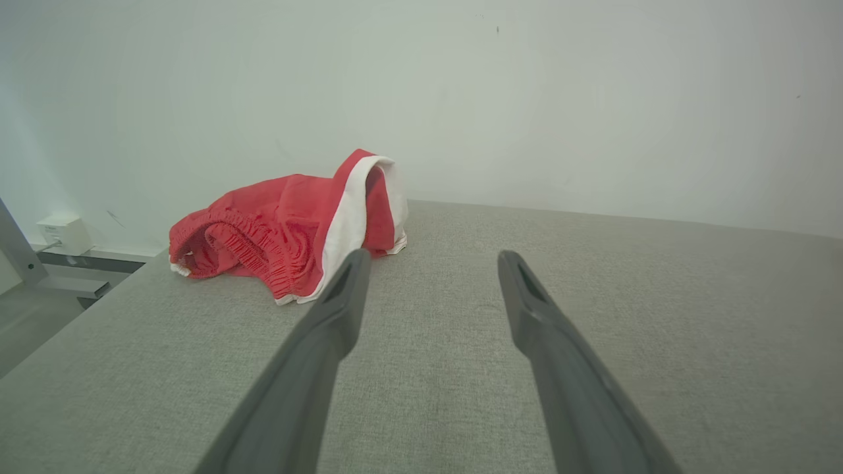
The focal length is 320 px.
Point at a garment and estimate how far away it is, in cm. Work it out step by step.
Location: (276, 232)
Edge pixels: (182, 275), (406, 201)
Size in the image = sqrt((406 - 182)**2 + (275 - 201)**2) = 236 px
Physical size ~ 22.2 cm
Depth = focal length * physical size / size in the image = 320 * 22.2 / 236 = 30.1 cm
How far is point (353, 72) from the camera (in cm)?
57.9
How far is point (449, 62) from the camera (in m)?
0.560
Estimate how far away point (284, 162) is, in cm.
66.7
